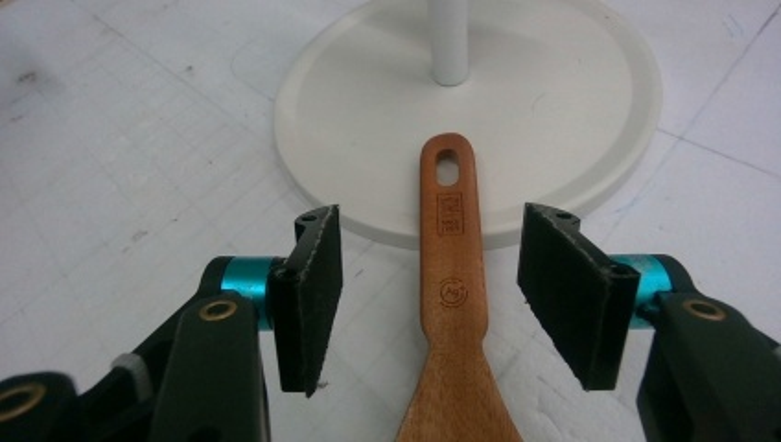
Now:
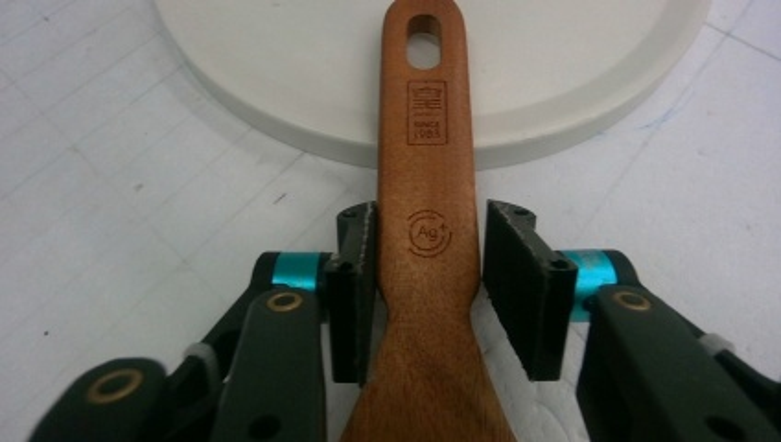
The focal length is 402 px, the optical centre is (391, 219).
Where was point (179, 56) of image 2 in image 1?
[291, 180]
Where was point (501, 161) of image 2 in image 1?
[508, 241]
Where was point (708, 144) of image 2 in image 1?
[666, 221]
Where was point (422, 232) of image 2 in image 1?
[449, 292]
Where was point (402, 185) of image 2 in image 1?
[435, 262]
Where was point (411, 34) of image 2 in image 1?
[438, 163]
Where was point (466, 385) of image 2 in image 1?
[480, 391]
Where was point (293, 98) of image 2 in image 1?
[365, 207]
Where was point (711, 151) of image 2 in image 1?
[669, 227]
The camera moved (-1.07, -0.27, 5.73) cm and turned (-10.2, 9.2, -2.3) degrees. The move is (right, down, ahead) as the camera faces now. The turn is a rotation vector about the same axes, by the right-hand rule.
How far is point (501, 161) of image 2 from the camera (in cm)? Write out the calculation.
Same point in image 1: (508, 241)
Lens distortion: small
Without the rotation = (508, 241) rotated by (10.2, -9.2, 2.3) degrees = (441, 173)
Disparity in x = 441 - 501 = -60 px
Pixels from centre = 441 - 391 = 50 px
Depth = (focal length * move right - pixels from centre * move ahead) / disparity = (402 * (-1.07) - 50 * 5.73) / (-60) = (-430.14 - 286.5) / (-60) = -716.64 / (-60) = 11.9 cm
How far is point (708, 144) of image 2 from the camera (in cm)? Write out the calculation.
Same point in image 1: (666, 221)
Lens distortion: small
Without the rotation = (666, 221) rotated by (10.2, -9.2, 2.3) degrees = (584, 161)
Disparity in x = 584 - 708 = -124 px
Pixels from centre = 584 - 391 = 193 px
Depth = (focal length * move right - pixels from centre * move ahead) / disparity = (402 * (-1.07) - 193 * 5.73) / (-124) = (-430.14 - 1105.89) / (-124) = -1536.03 / (-124) = 12.4 cm
